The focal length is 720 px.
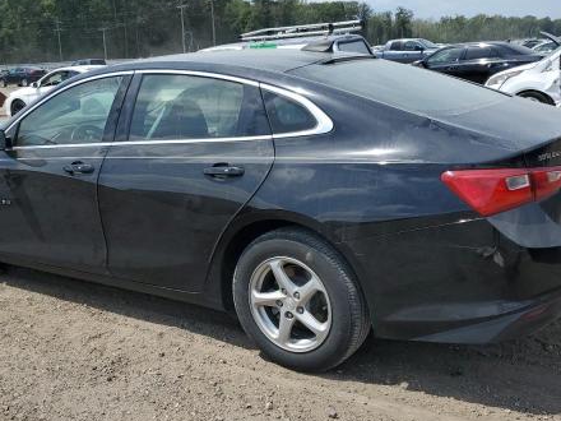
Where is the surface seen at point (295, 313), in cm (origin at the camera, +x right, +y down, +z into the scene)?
(7, 53, 374)

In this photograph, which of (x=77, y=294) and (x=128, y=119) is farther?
(x=77, y=294)

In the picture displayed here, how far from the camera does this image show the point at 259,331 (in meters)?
3.90

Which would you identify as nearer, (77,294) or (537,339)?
(537,339)

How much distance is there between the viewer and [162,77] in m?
4.31

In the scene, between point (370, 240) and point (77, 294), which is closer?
point (370, 240)

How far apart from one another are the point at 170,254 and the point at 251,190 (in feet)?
2.35

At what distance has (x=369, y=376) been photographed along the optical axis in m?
3.78

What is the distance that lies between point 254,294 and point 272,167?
69cm

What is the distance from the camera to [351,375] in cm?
380

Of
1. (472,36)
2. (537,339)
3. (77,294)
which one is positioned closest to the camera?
(537,339)

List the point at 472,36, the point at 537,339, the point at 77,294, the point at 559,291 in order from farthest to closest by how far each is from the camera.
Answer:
the point at 472,36
the point at 77,294
the point at 537,339
the point at 559,291

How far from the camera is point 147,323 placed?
458 cm

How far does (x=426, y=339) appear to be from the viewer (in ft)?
11.3

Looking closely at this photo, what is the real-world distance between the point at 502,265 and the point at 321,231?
0.85 meters

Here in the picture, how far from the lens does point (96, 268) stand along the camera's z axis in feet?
14.8

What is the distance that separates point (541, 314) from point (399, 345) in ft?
3.24

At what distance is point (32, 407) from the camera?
357cm

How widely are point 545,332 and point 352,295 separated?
4.44ft

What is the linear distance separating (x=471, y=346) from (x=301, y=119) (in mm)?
1590

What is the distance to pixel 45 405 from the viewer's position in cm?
359

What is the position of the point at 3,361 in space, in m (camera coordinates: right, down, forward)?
(-1.60, 0.87, 4.12)

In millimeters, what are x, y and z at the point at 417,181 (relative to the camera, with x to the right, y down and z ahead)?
(623, -131, 3323)
